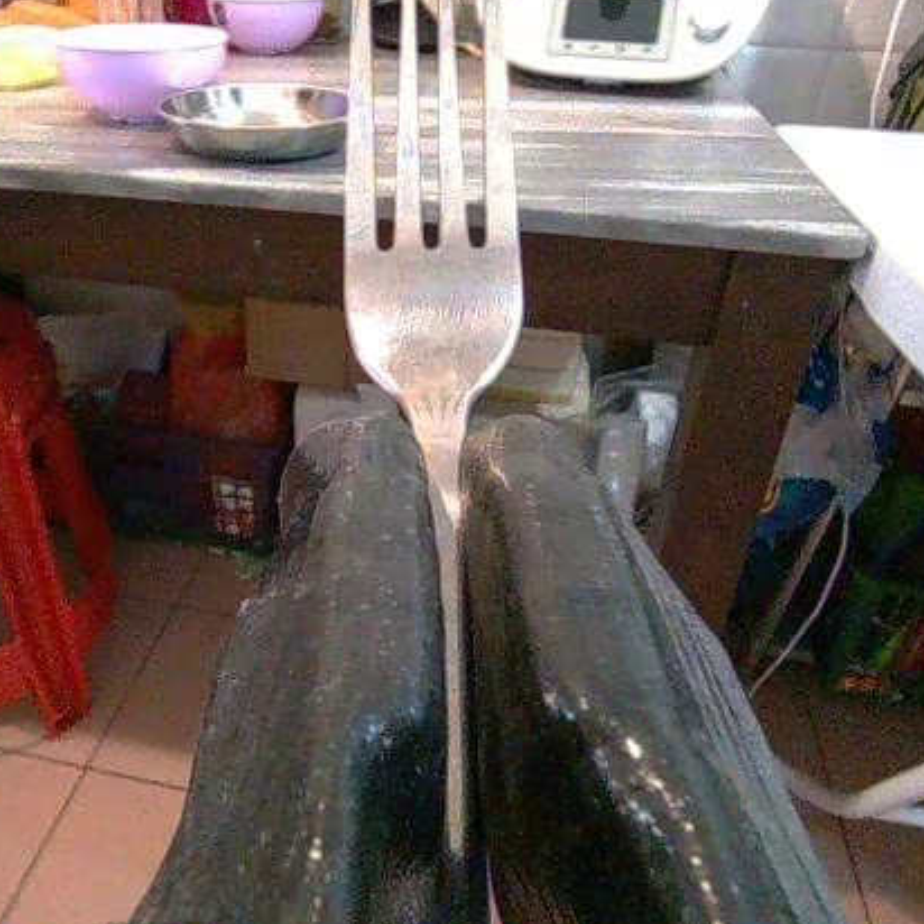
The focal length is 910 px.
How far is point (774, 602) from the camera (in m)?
1.045
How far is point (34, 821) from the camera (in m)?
0.985
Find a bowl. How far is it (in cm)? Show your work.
Pixel: (126, 66)
Opposite edges: (63, 72), (218, 72)
Size in pixels = 218 − 63 = 155 px
Physical size ≈ 12.0 cm
Distance from the camera = focal length × physical size / size in pixels = 910 × 12.0 / 155 = 70.5 cm
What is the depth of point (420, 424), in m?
0.108
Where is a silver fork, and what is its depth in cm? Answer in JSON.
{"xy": [436, 312], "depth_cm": 11.9}
